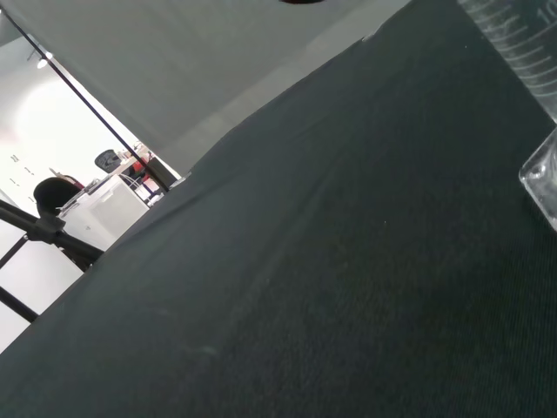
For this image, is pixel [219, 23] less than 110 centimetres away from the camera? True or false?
False.
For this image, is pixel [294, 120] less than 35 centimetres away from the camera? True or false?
False.
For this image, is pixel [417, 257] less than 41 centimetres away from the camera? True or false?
True.
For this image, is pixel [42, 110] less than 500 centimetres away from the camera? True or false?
False.
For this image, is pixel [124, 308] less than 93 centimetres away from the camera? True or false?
True.
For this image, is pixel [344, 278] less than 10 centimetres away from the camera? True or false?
False.
